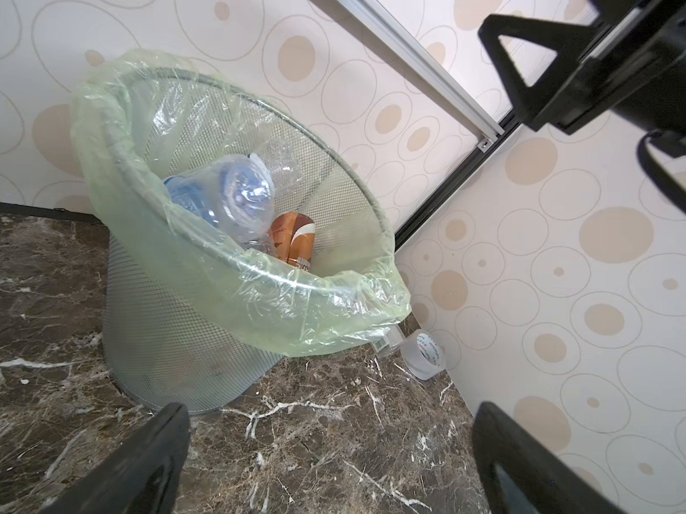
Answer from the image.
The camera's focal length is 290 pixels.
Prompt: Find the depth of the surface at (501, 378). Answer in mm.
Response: 717 mm, roughly.

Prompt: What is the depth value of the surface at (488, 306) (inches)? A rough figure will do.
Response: Its depth is about 29 in.

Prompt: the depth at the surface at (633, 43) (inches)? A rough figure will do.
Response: Roughly 6 in from the viewpoint.

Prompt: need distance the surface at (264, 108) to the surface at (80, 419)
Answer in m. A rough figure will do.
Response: I get 0.37 m.

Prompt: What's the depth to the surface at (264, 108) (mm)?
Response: About 337 mm from the camera.

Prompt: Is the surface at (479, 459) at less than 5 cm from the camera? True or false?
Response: false

